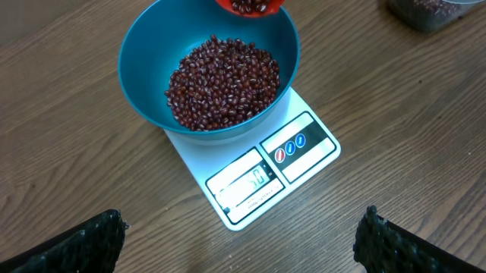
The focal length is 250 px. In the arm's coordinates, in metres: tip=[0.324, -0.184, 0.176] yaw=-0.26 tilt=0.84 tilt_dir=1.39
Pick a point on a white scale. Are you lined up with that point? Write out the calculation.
White scale: pixel (250, 182)
Where the gripper would land if lowered vertically: (255, 232)
Offset right in the picture ≈ -0.004 m
Offset up in the picture ≈ 0.049 m
Picture right, in the arm's axes = (cos(yaw), sin(yaw)) = (cos(-0.26), sin(-0.26)) = (0.966, -0.257)
Picture up, in the arm's axes = (-sin(yaw), cos(yaw)) = (0.257, 0.966)
Move = offset right × picture right + offset up × picture up = -0.004 × (0.966, -0.257) + 0.049 × (0.257, 0.966) = (0.009, 0.048) m
Target = tip + move = (0.324, -0.184) + (0.009, 0.048) = (0.333, -0.136) m
Distance to move = √(0.009² + 0.048²) = 0.049 m
Lined up (within 0.02 m)? 0.049 ≥ 0.02, so no
